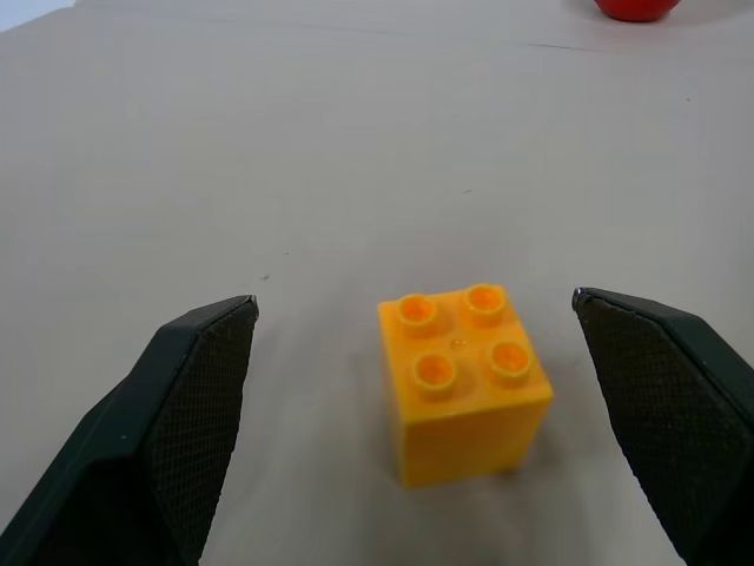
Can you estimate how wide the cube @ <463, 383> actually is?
Around 3 centimeters

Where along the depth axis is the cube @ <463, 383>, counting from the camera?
Around 9 centimeters

